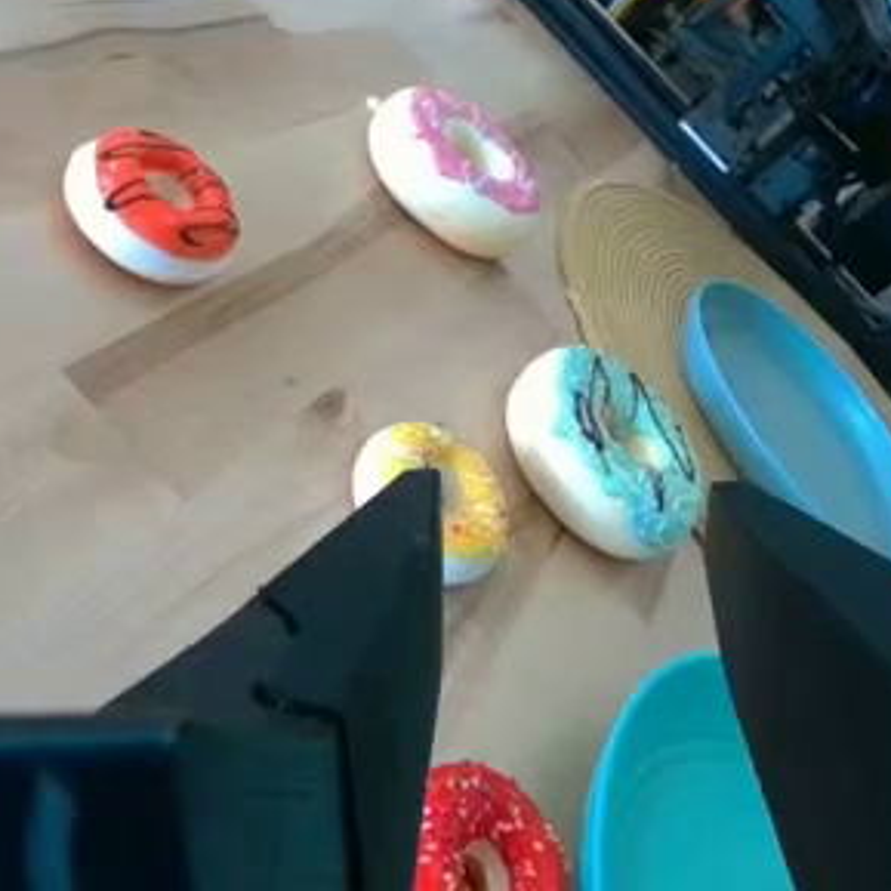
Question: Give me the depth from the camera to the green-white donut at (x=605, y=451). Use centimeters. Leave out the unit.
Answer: 34.9

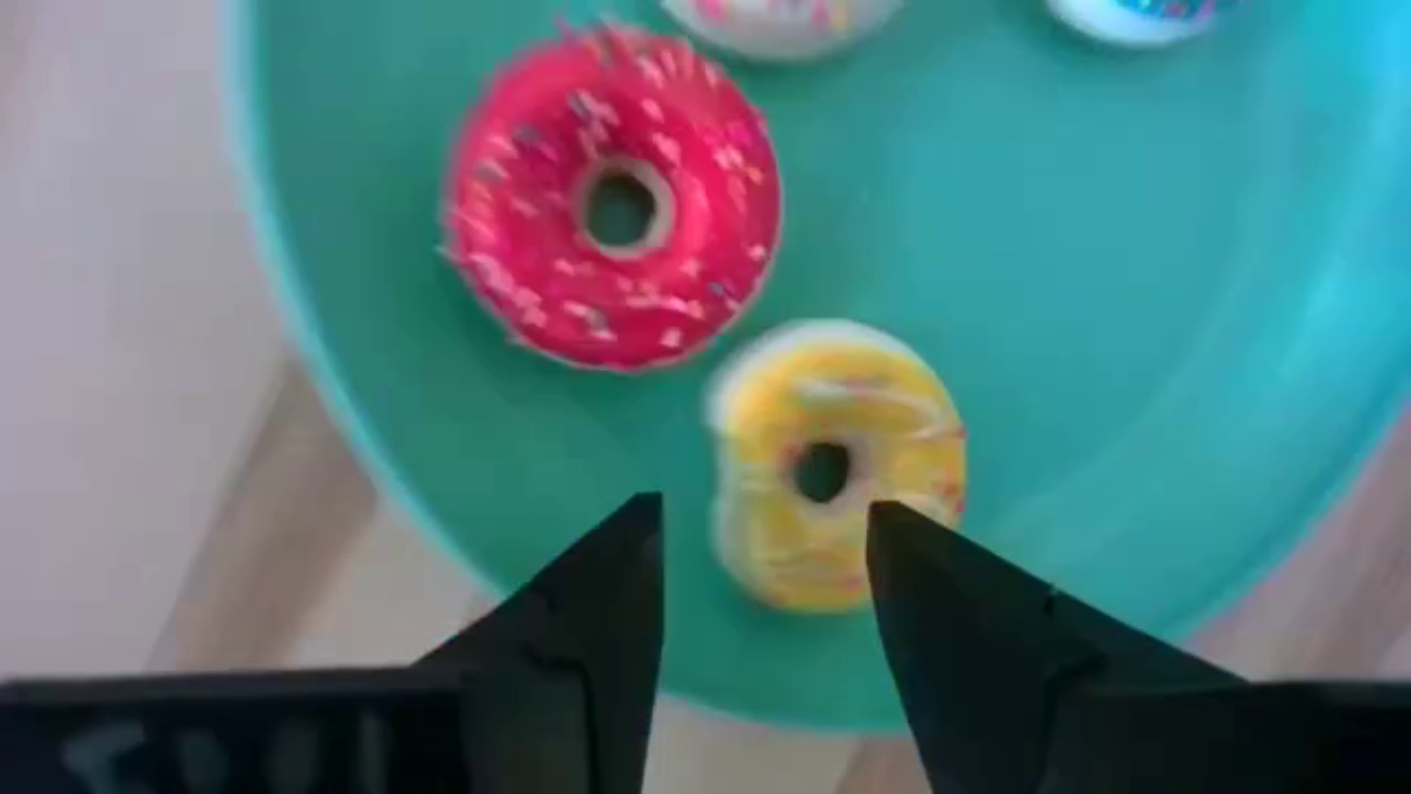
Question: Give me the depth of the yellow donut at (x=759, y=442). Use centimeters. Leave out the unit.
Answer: 12.4

